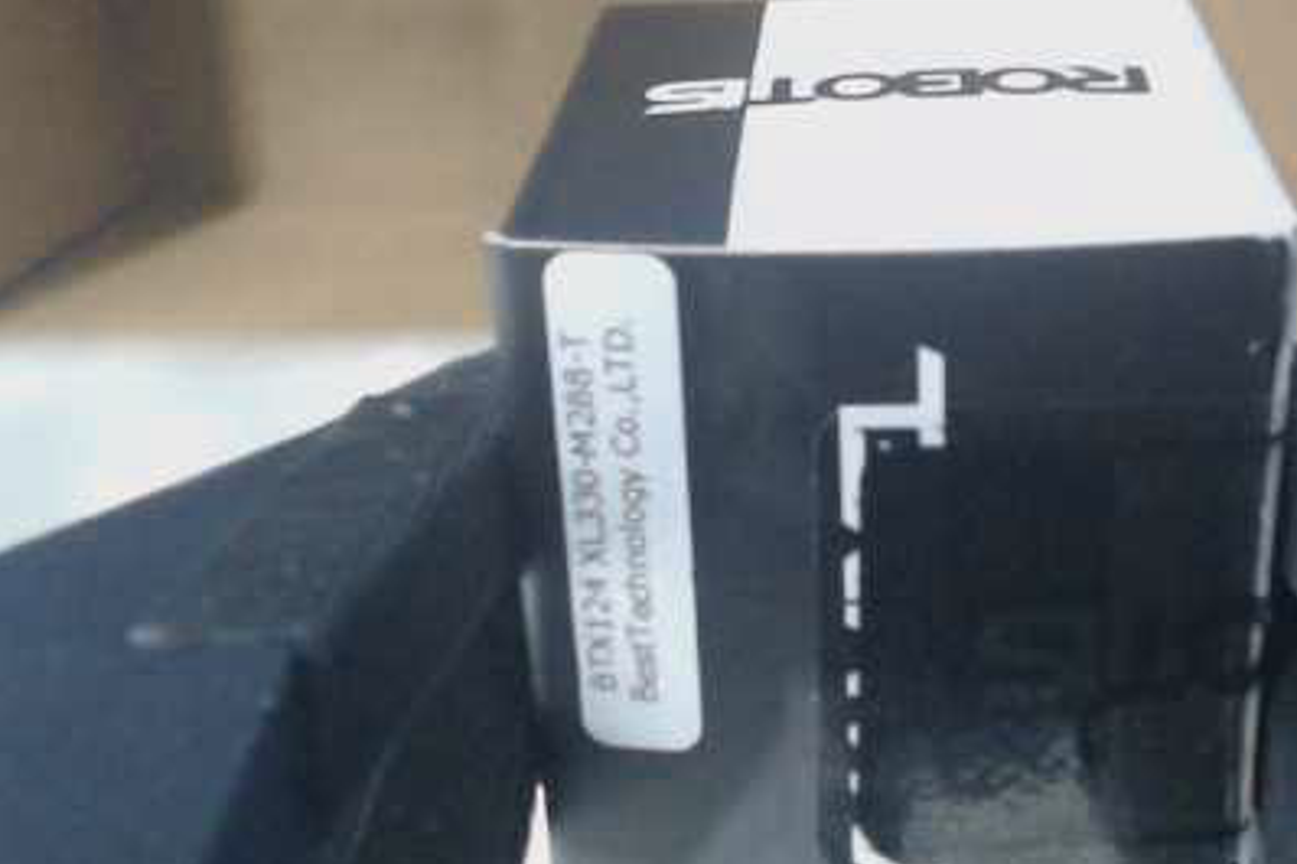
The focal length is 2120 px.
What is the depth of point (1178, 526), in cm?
13.1
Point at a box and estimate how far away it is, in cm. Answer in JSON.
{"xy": [897, 295], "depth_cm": 12.5}
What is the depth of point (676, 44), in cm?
16.3
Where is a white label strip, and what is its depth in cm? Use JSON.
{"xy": [614, 343], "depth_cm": 12.7}
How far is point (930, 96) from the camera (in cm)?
14.9
